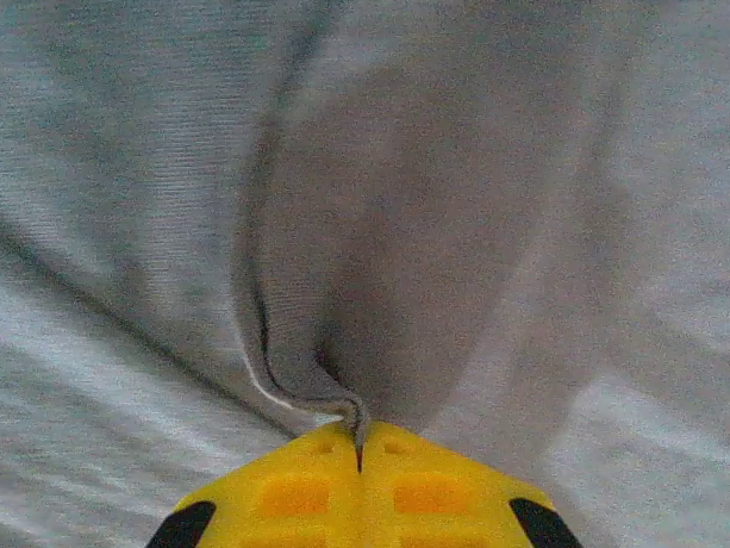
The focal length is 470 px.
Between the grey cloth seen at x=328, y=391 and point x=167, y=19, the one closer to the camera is point x=167, y=19.
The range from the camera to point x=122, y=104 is 7.7 centimetres.
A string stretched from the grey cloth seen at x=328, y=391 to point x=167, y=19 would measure 7.9 centimetres.
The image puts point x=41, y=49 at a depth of 7.1 centimetres.
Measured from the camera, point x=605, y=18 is 8.7 centimetres away.
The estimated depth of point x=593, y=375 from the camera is 13.3 centimetres.
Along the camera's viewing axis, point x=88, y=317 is 9.3 centimetres out.
